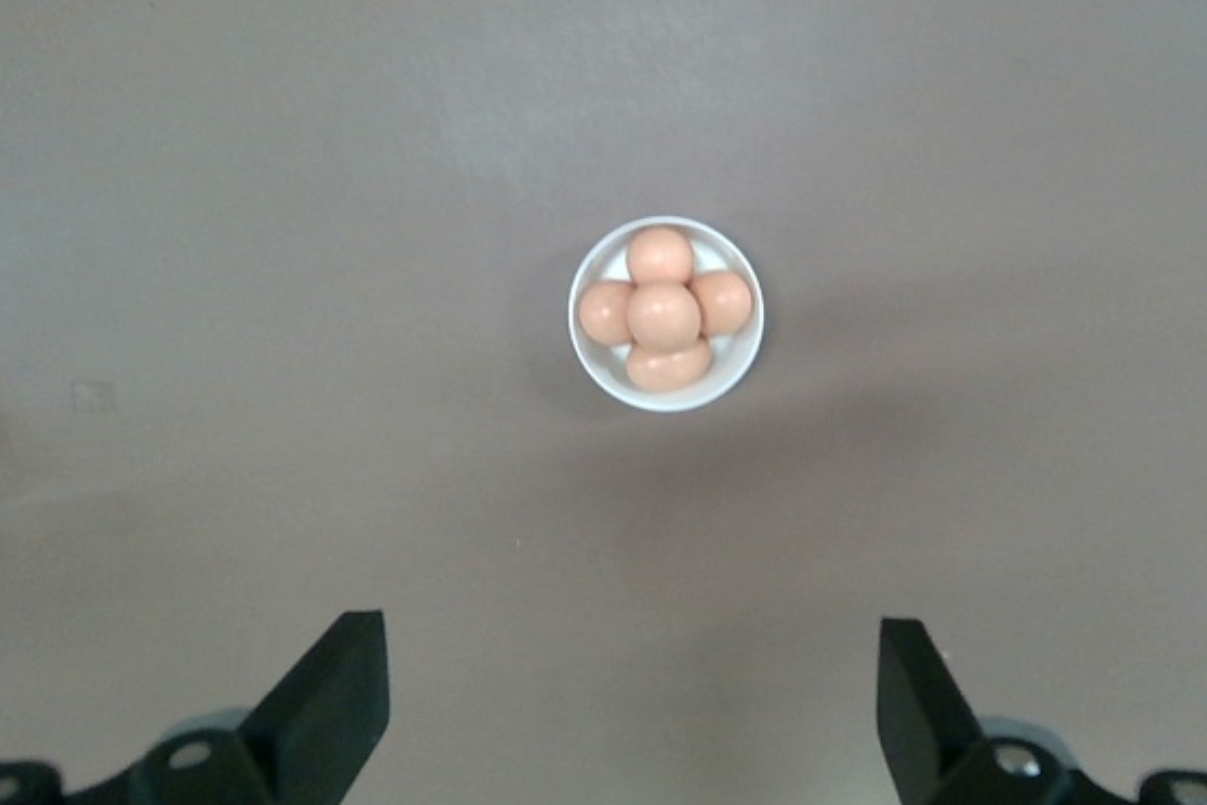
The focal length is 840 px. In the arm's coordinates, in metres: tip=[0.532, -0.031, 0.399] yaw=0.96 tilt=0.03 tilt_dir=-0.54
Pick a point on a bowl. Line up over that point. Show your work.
Bowl: at (717, 252)
Spot straight below the gripper: (670, 344)
Error right in the image ≈ 0.028 m
Error up in the image ≈ 0.054 m
Image right, in the arm's axes = (cos(yaw), sin(yaw)) = (cos(0.96), sin(0.96)) = (0.574, 0.819)
Image up, in the arm's axes = (-sin(yaw), cos(yaw)) = (-0.819, 0.574)
Move = error right × image right + error up × image up = 0.028 × (0.574, 0.819) + 0.054 × (-0.819, 0.574) = (-0.028, 0.054) m
Target = tip + move = (0.532, -0.031) + (-0.028, 0.054) = (0.504, 0.023) m
Distance to move = √((-0.028)² + 0.054²) = 0.061 m
Lined up before the move (within 0.02 m)? 0.061 ≥ 0.02, so no
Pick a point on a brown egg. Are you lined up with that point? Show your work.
Brown egg: at (658, 371)
Spot straight below the gripper: (670, 344)
Error right in the image ≈ -0.008 m
Error up in the image ≈ -0.018 m
Image right, in the arm's axes = (cos(yaw), sin(yaw)) = (cos(0.96), sin(0.96)) = (0.574, 0.819)
Image up, in the arm's axes = (-sin(yaw), cos(yaw)) = (-0.819, 0.574)
Move = error right × image right + error up × image up = -0.008 × (0.574, 0.819) + (-0.018) × (-0.819, 0.574) = (0.010, -0.017) m
Target = tip + move = (0.532, -0.031) + (0.010, -0.017) = (0.542, -0.048) m
Distance to move = √(0.010² + (-0.017)²) = 0.01972 m
Lined up (within 0.02 m)? 0.01972 < 0.02, so yes
